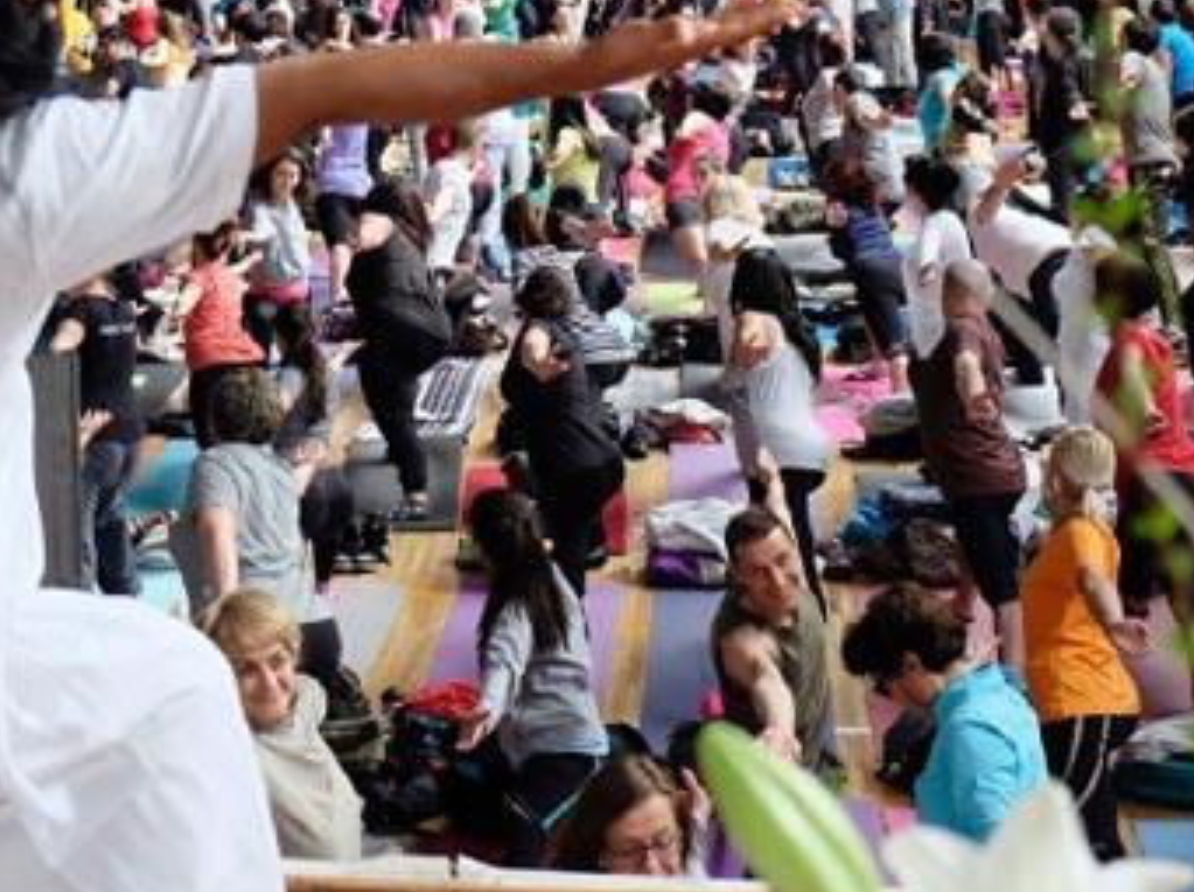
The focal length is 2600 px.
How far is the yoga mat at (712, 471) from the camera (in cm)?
927.7
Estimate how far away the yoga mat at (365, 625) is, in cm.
791.8
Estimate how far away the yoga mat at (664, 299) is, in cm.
1239.1
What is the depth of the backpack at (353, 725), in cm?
628.5
